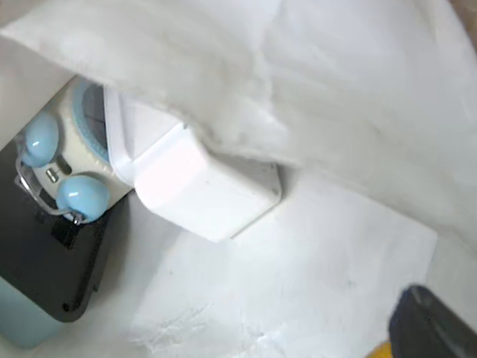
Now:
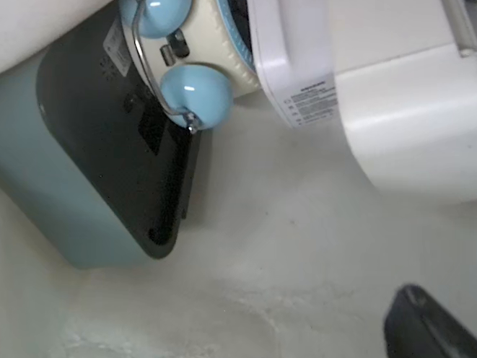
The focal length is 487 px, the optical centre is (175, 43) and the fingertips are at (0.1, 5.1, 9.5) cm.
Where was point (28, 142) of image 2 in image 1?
out of view
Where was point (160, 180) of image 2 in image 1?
[79, 267]
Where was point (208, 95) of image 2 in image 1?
[86, 195]
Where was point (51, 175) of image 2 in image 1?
out of view
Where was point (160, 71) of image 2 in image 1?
[52, 187]
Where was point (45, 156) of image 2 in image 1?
out of view
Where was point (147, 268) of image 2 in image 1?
[71, 333]
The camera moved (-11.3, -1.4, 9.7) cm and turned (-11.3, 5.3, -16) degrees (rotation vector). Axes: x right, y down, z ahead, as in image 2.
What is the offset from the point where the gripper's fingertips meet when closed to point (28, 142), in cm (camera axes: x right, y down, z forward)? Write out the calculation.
In image 1: out of view, so can't triangulate
Depth: about 17.6 cm
Right of the camera: about -5.3 cm
Down from the camera: about 3.3 cm
Offset = (right, down, depth) - fingertips = (-5.3, 3.3, 17.6) - (0.1, 5.1, 9.5) = (-5.4, -1.8, 8.1) cm
Is that point where the fingertips would close? no
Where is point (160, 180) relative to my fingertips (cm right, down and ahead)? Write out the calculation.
In image 1: (79, 267)
Lens distortion: small
With the camera's turn undone = (79, 267) rotated by (11.3, -5.3, 16) degrees = (-5, 125)
Disparity in x = -5 - 160 = -165 px
Pixels from centre = -5 - 175 = -180 px
Depth = (focal length * move right - pixels from centre * move ahead) / disparity = (487 * (-11.3) - (-180) * 9.7) / (-165) = (-5503.1 - (-1746)) / (-165) = -3757.1 / (-165) = 22.8 cm
Right of the camera: about -0.7 cm
Down from the camera: about 6.0 cm
Offset = (right, down, depth) - fingertips = (-0.7, 6.0, 22.8) - (0.1, 5.1, 9.5) = (-0.8, 0.9, 13.3) cm
Is that point where the fingertips would close? no
